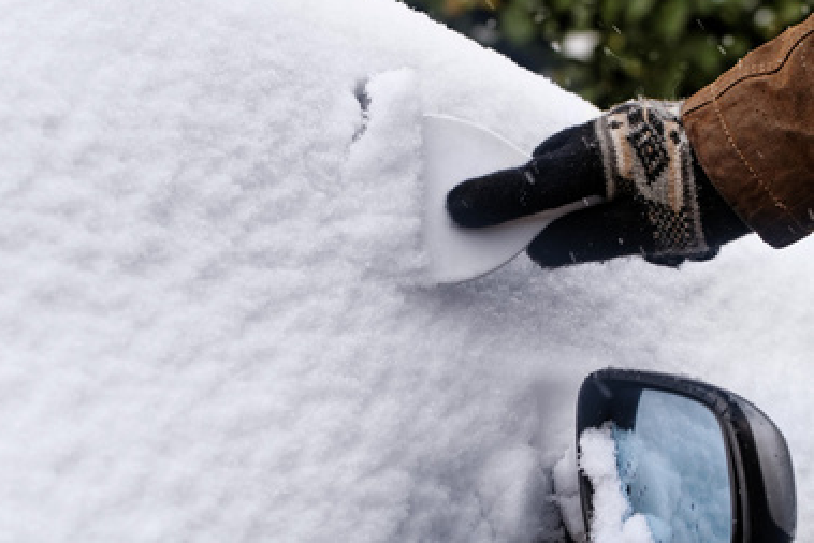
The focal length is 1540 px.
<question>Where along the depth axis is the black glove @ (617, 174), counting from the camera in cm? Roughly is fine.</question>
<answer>Approximately 98 cm.</answer>
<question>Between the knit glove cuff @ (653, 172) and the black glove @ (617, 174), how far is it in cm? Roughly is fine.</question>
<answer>They're about 2 cm apart.</answer>
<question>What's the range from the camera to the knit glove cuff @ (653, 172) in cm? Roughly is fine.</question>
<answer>Its depth is about 97 cm.</answer>
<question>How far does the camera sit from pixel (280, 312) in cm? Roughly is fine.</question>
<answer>Roughly 86 cm.</answer>
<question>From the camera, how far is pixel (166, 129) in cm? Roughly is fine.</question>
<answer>About 87 cm from the camera.</answer>
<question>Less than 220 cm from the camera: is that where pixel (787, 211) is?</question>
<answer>Yes.</answer>
